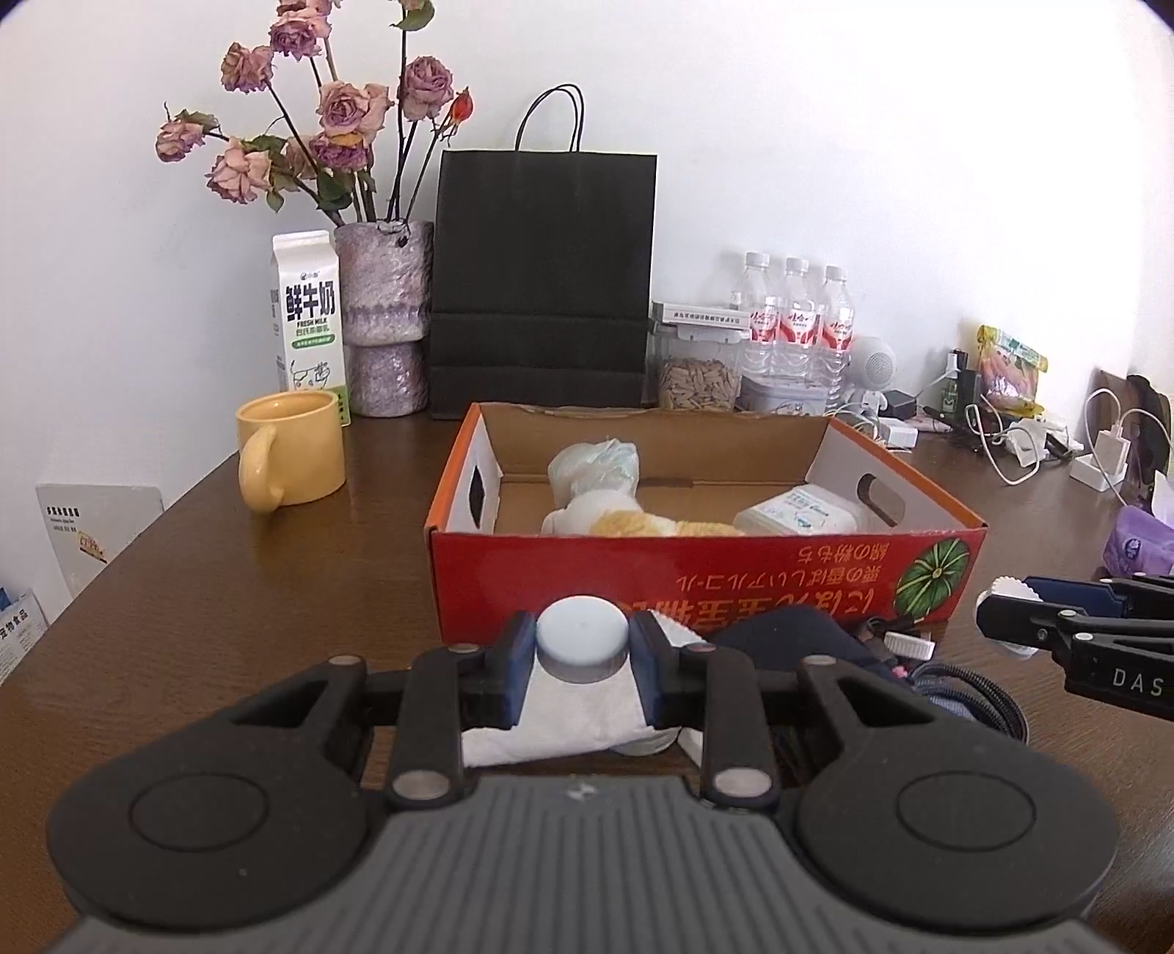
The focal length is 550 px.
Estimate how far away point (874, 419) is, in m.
0.67
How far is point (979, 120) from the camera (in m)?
0.60
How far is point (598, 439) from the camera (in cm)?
47.2
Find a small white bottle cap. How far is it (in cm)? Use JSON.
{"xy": [580, 630], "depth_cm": 12.7}
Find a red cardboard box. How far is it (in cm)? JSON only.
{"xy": [706, 465], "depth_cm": 49.1}
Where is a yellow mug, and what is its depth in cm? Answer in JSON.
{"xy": [287, 435], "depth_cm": 39.2}
